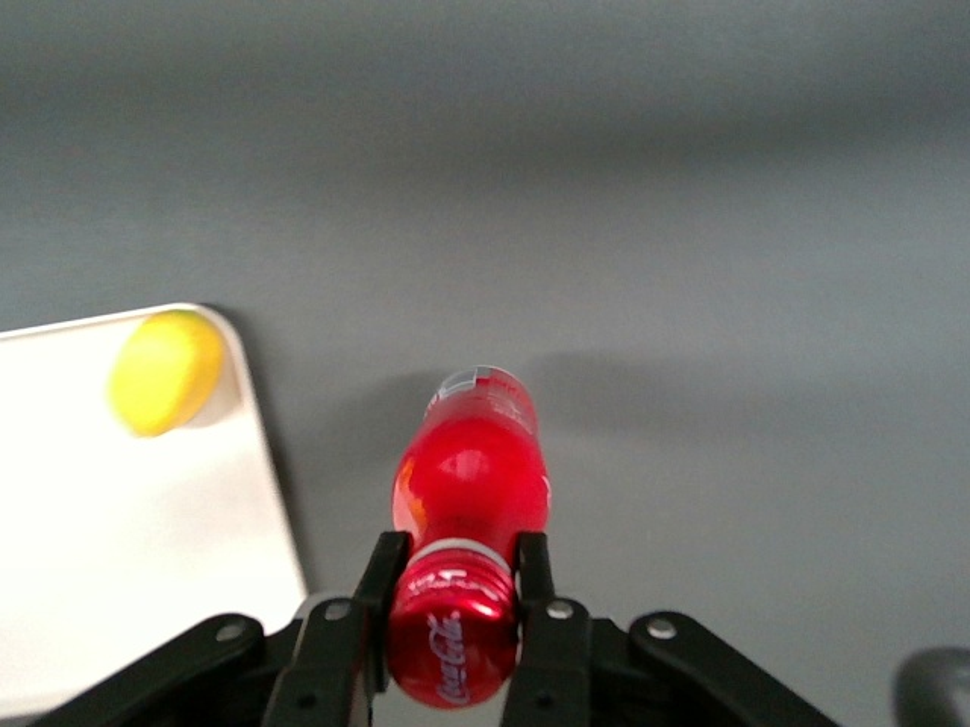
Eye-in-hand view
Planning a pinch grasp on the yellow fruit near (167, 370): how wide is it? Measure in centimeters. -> ~7 cm.
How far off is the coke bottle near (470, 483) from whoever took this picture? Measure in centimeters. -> ~16 cm.
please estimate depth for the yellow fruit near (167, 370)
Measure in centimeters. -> ~32 cm.
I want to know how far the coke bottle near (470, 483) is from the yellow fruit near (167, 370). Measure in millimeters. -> ~245 mm.
